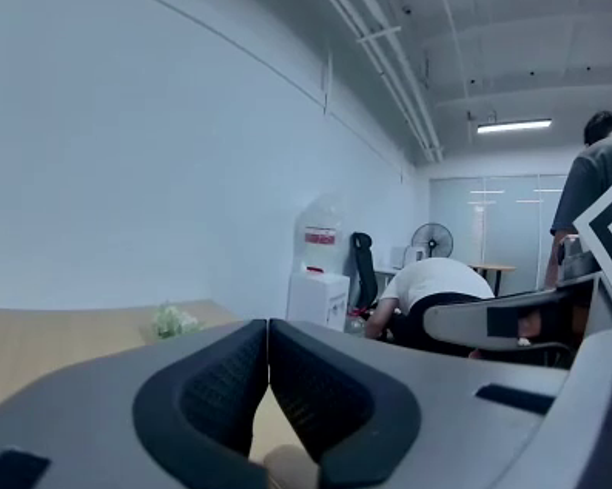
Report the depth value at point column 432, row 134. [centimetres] 398
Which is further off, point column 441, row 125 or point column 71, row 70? point column 441, row 125
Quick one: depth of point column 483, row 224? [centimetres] 492
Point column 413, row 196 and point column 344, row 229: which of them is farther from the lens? point column 413, row 196
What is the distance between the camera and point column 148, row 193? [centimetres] 88
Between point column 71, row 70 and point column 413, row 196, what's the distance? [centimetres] 588
